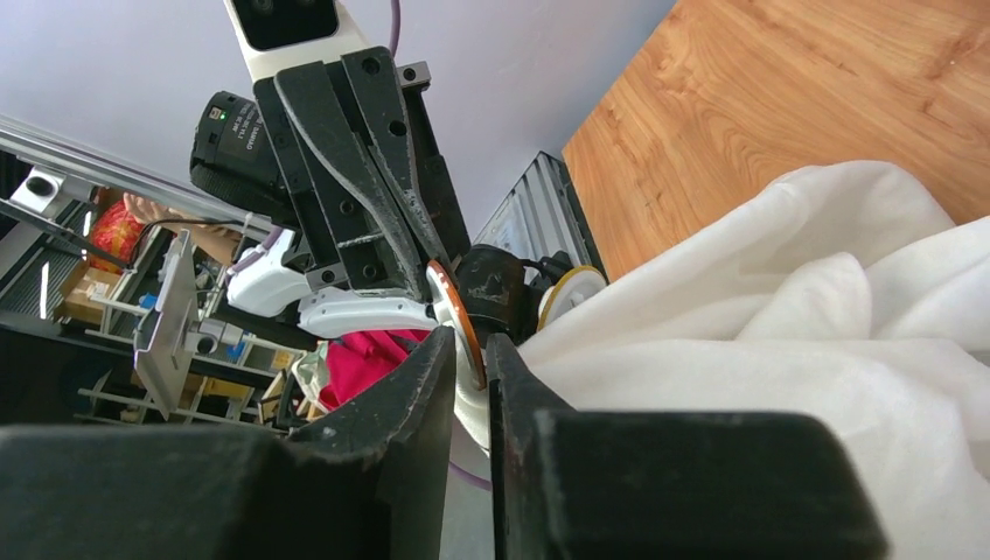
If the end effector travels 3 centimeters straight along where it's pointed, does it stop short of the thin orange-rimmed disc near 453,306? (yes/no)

No

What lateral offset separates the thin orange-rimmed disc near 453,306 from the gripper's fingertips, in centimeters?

Left: 0.6 centimeters

